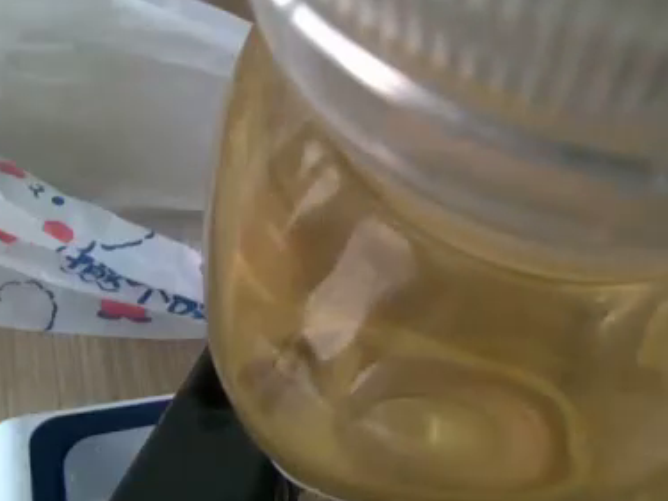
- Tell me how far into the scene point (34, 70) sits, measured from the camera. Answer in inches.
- 15.7 inches
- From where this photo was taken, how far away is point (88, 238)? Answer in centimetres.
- 30.9 centimetres
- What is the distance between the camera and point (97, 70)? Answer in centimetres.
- 41.9 centimetres
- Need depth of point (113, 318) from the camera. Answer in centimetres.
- 36.3 centimetres
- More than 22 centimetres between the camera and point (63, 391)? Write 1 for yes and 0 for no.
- 1
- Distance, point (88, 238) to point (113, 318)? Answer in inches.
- 2.8 inches
